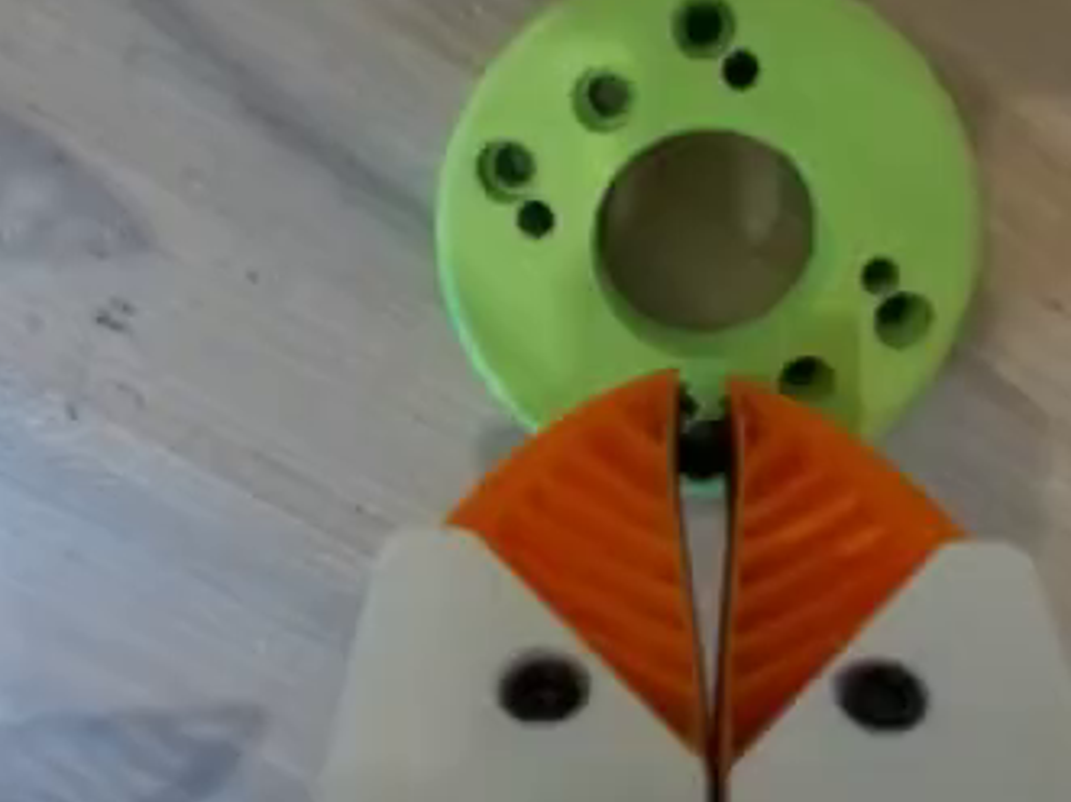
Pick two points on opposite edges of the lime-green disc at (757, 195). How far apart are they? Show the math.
True size ≈ 8.9 cm
Opposite edges: (441, 186), (975, 202)
Apparent size = √((975 - 441)² + (202 - 186)²) = 534 px
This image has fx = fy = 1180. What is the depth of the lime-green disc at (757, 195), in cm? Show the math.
Distance from the camera = focal length × true size / apparent size = 1180 × 8.9 / 534 = 19.7 cm
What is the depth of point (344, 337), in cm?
21.8
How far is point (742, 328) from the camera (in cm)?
20.4
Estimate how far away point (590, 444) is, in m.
0.178
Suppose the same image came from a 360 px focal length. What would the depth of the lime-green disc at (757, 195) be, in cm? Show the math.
Distance from the camera = focal length × true size / apparent size = 360 × 8.9 / 534 = 6.0 cm
